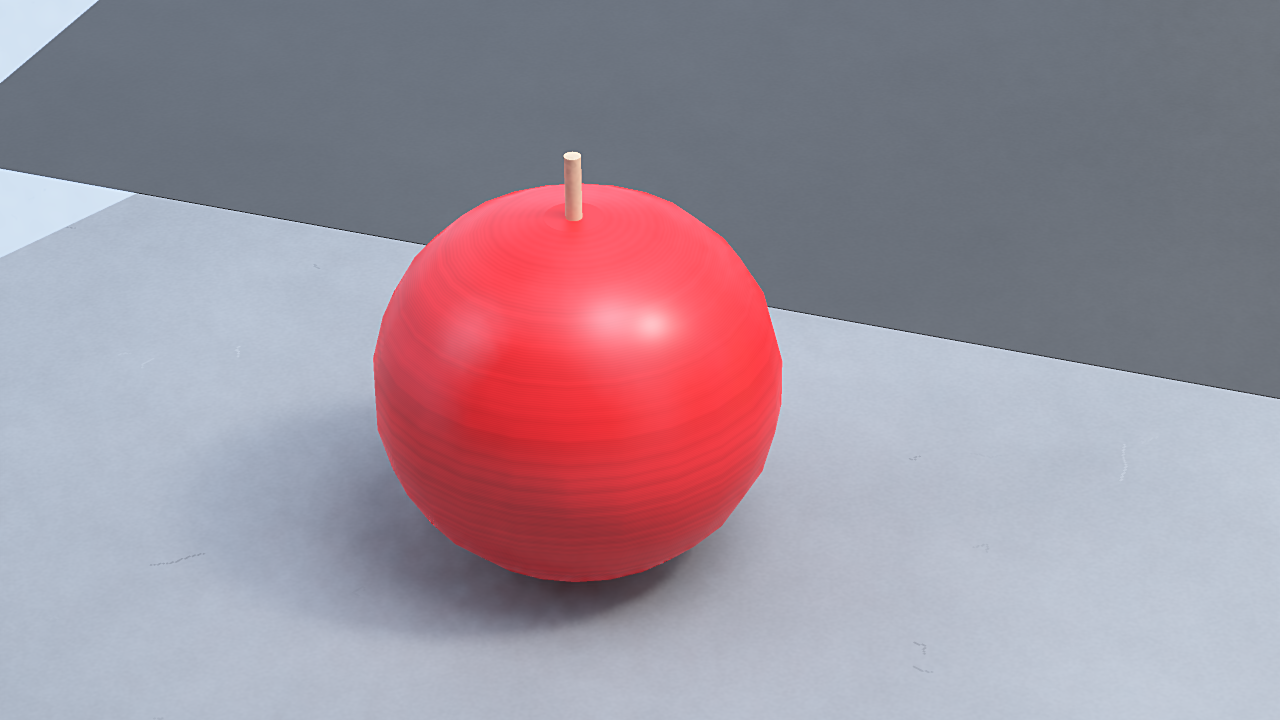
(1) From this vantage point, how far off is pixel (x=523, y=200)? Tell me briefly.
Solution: Roughly 45.3 cm.
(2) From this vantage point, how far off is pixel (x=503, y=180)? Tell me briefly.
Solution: Roughly 57.3 cm.
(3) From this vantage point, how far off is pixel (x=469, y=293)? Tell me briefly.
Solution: Roughly 43.9 cm.
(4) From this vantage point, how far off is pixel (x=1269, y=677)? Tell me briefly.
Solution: Roughly 44.5 cm.
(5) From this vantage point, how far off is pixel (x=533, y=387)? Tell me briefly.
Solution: Roughly 43.1 cm.
